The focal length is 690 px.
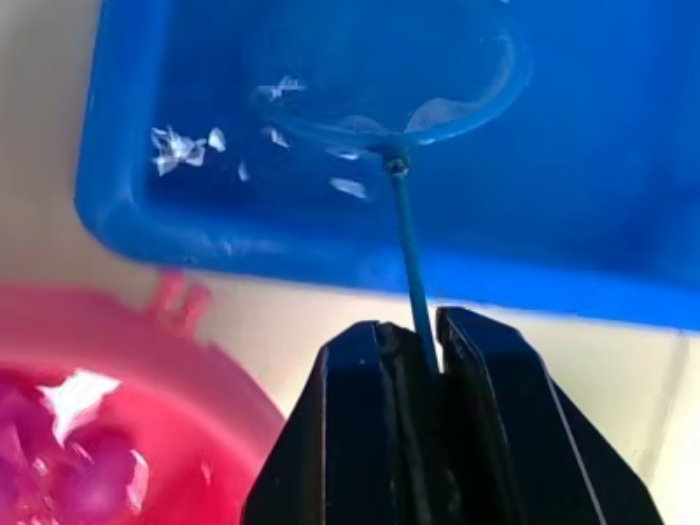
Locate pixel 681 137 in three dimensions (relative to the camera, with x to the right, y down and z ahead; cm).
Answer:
(11.1, -4.2, 22.8)

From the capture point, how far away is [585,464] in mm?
62

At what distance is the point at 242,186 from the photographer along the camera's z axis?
0.183 metres

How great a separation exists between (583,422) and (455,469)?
0.013 m

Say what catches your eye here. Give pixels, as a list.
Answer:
- net [321,142]

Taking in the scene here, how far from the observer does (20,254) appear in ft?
0.632

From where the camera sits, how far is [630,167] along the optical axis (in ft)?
0.771

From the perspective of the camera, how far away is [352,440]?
6.3 cm

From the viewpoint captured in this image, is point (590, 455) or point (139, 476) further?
point (139, 476)

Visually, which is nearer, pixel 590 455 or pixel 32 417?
pixel 590 455

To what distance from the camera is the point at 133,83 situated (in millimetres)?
128

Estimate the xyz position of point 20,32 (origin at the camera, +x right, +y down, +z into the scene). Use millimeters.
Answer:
(-90, -62, 187)

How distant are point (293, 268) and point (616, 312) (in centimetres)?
8.8

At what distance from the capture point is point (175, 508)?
0.607 ft

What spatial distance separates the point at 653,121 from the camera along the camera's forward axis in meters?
0.234

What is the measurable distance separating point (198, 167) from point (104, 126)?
2.15 inches
